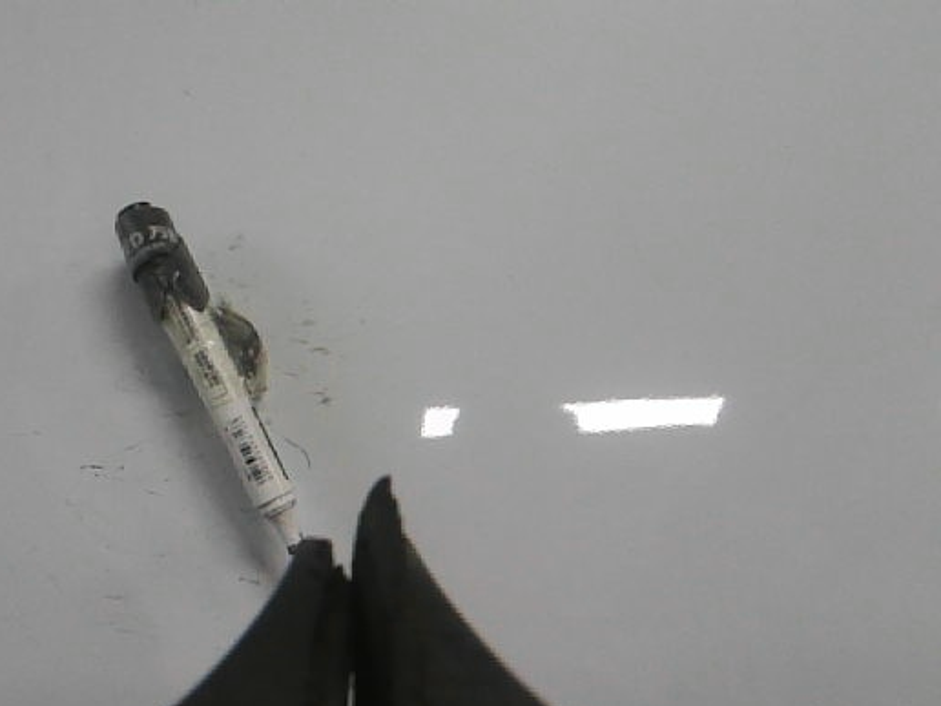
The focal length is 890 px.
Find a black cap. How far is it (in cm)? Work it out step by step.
Location: (152, 243)
Endpoints: (131, 204), (177, 296)
Span in pixels = √((177 - 131)² + (296 - 204)²) = 103 px
Physical span ≈ 3.6 cm
Distance = focal length × physical span / span in pixels = 890 × 3.6 / 103 = 31.1 cm
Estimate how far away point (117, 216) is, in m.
0.311
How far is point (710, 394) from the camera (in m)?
0.328
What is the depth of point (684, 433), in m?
0.327
